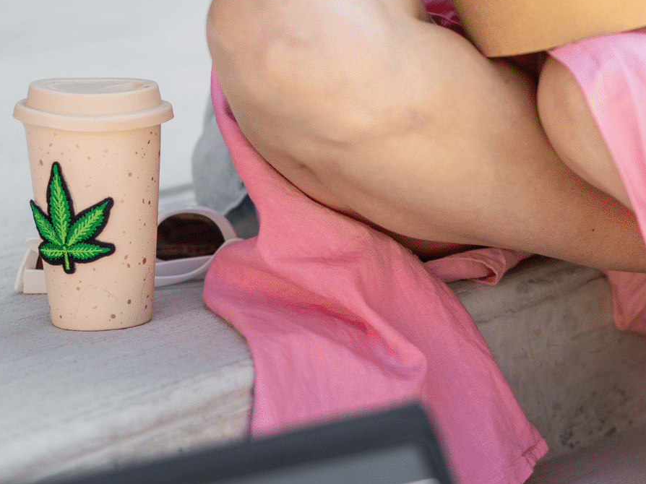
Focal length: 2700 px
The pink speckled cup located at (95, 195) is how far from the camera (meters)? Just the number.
1.618
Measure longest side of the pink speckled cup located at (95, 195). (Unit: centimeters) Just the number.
15.2
